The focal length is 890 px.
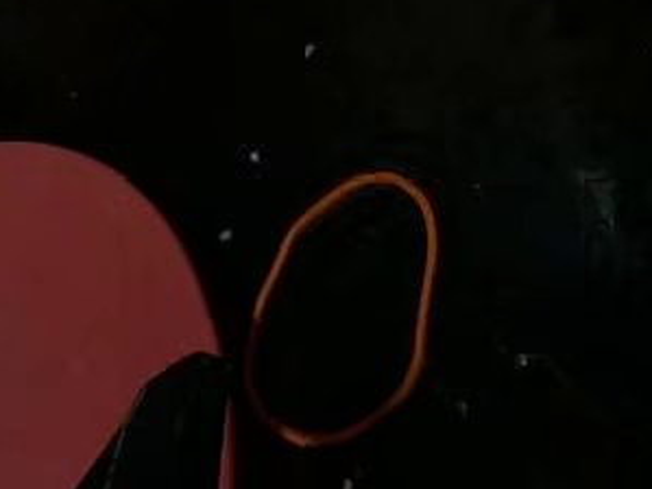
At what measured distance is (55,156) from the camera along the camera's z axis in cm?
19.6

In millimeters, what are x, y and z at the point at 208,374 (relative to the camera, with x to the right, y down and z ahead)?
(-14, 15, 102)

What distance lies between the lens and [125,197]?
182 millimetres

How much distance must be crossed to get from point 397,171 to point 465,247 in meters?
0.026

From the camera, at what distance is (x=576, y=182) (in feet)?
0.529

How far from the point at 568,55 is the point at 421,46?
1.36 inches

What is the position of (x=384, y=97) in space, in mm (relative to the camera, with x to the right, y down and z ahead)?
(13, -32, 196)

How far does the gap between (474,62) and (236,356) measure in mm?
79

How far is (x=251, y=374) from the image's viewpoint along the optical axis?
17.5 cm

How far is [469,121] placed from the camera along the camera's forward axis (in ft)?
0.593

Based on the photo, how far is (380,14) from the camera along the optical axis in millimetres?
210

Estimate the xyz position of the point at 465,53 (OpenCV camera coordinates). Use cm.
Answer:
(3.0, -4.0, 19.1)

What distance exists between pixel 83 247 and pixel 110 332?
2.2 centimetres

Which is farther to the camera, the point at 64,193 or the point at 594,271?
the point at 64,193

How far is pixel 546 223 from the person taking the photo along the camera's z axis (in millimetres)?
160

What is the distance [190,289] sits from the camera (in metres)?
0.167

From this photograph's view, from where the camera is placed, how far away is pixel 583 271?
0.499 feet

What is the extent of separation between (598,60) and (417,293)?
0.187ft

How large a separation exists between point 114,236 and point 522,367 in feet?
0.336
